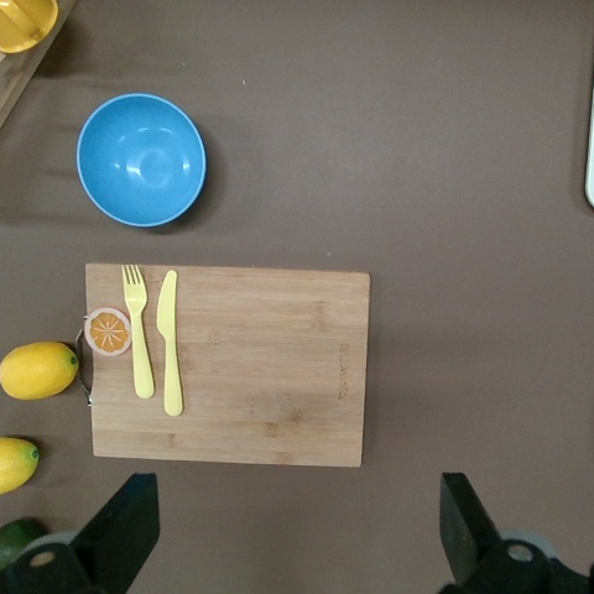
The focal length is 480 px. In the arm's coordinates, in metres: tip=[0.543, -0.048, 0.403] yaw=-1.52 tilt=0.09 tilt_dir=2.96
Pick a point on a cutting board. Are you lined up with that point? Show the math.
Cutting board: at (272, 340)
Where the gripper would land: (328, 296)
Offset right in the picture ≈ -0.067 m
Offset up in the picture ≈ -0.051 m
Picture right, in the arm's axes = (cos(yaw), sin(yaw)) = (cos(-1.52), sin(-1.52)) = (0.051, -0.999)
Picture up, in the arm's axes = (-sin(yaw), cos(yaw)) = (0.999, 0.051)
Move = offset right · picture right + offset up · picture up = -0.067 · (0.051, -0.999) + (-0.051) · (0.999, 0.051) = (-0.054, 0.064) m
New position = tip + move = (0.543, -0.048) + (-0.054, 0.064) = (0.489, 0.016) m
Length of the move = √((-0.054)² + 0.064²) = 0.084 m
Lined up (within 0.02 m)? 0.084 ≥ 0.02, so no
